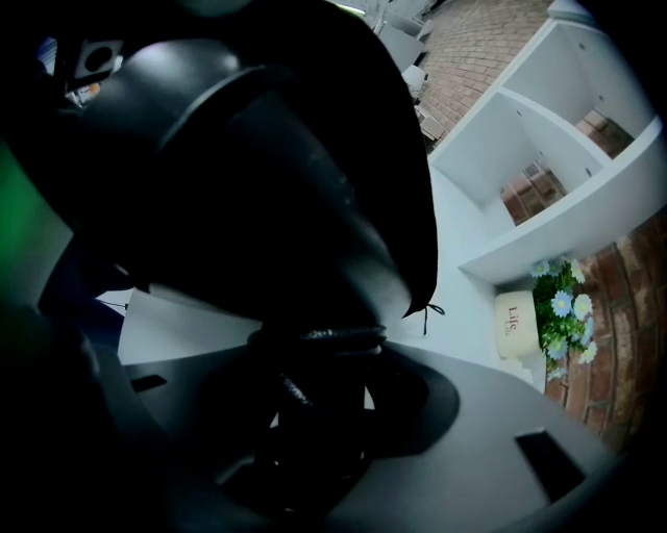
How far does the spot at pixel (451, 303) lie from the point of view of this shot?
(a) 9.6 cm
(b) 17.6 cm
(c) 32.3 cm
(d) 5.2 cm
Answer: b
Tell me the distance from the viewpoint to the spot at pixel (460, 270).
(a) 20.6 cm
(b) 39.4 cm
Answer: a
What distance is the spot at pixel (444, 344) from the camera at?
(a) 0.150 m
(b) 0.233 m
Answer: a
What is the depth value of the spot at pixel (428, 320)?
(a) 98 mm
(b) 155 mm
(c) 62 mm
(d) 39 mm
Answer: b
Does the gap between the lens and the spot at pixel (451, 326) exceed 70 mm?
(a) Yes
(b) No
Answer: a
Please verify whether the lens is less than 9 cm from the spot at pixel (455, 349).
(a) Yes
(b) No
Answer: b
